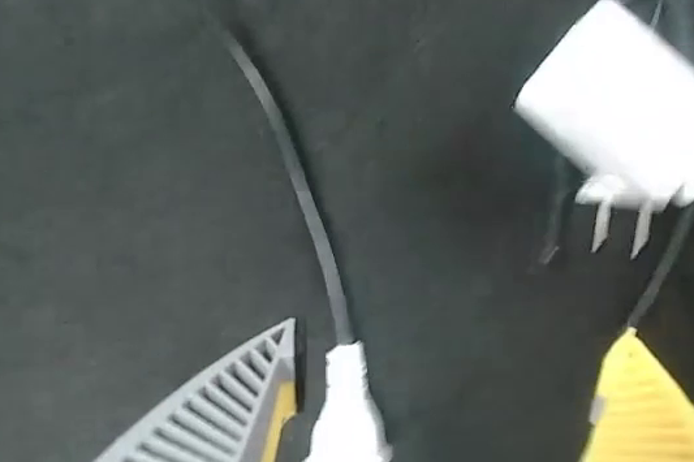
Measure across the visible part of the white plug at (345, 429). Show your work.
Actual span ≈ 2.5 cm
Opposite edges: (315, 423), (386, 438)
Apparent span = √((386 − 315)² + (438 − 423)²) = 73 px
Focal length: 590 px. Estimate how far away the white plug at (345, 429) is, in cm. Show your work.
Depth = focal length × actual span ÷ apparent span = 590 × 2.5 ÷ 73 = 20.2 cm
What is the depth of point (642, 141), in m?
0.169
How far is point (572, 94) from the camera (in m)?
0.168
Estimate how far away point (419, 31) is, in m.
0.187
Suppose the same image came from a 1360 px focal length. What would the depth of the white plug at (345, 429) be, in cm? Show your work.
Depth = focal length × actual span ÷ apparent span = 1360 × 2.5 ÷ 73 = 46.6 cm
